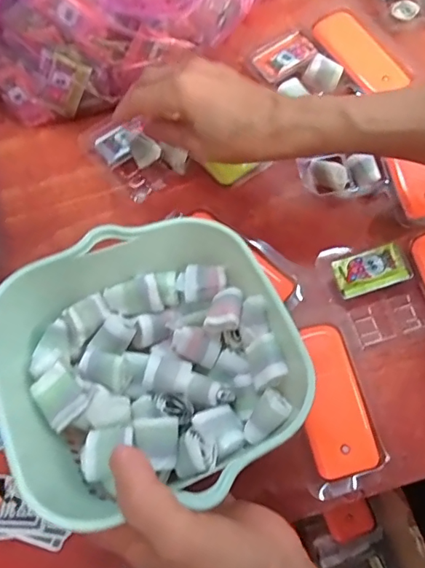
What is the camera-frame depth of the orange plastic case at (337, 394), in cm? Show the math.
Edge pixels: (307, 327), (352, 477)
Physical span across the view ≈ 11.3 cm
Apparent span = √((352 - 307)² + (477 - 327)²) = 157 px
Focal length ≈ 490 px
Depth = focal length × physical span / apparent span = 490 × 11.3 / 157 = 35.3 cm
